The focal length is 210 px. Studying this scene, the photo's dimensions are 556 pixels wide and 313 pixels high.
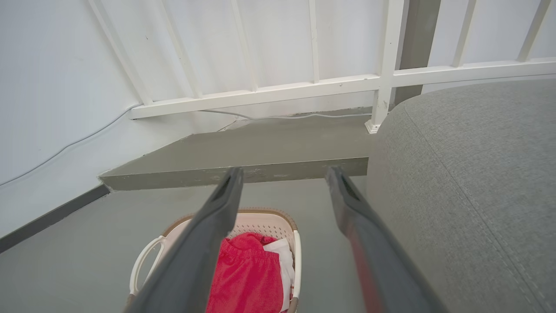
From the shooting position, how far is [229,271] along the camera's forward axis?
1.346 feet

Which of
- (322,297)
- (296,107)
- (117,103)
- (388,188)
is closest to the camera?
(388,188)

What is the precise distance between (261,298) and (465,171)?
355 millimetres

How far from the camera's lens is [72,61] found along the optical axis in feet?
1.982

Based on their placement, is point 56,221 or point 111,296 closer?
point 111,296

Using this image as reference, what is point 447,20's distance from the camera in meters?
0.677

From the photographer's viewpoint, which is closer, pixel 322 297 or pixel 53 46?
pixel 322 297

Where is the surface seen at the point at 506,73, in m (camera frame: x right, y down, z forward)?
(0.643, -0.233, 0.576)

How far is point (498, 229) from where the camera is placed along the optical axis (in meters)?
0.168

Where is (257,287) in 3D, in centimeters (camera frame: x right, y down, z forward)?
(-4.0, 23.7, 38.0)

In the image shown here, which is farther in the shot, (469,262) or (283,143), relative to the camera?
(283,143)

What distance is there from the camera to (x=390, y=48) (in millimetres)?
580

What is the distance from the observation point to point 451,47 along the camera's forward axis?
711 millimetres

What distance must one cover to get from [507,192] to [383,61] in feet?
1.718

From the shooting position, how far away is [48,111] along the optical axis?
2.005ft

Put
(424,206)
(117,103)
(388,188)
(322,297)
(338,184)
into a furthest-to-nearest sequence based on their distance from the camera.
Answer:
(117,103) → (322,297) → (388,188) → (424,206) → (338,184)

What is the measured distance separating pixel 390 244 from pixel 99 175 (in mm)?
999

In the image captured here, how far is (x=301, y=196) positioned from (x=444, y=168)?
43.9 centimetres

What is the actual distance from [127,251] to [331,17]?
0.956 meters

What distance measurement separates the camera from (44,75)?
57.4 centimetres

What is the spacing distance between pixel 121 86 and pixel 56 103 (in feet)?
0.611

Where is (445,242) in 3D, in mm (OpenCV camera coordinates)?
(159, 83, 200)

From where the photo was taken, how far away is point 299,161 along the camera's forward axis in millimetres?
665
